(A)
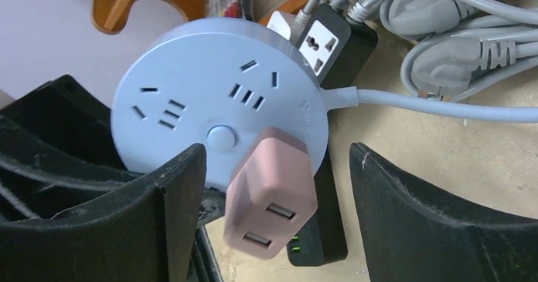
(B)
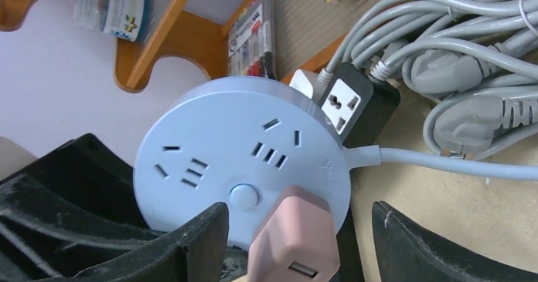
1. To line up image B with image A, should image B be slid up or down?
up
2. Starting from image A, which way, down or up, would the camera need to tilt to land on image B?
up
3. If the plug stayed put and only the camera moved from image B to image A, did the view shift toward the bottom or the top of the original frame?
the bottom
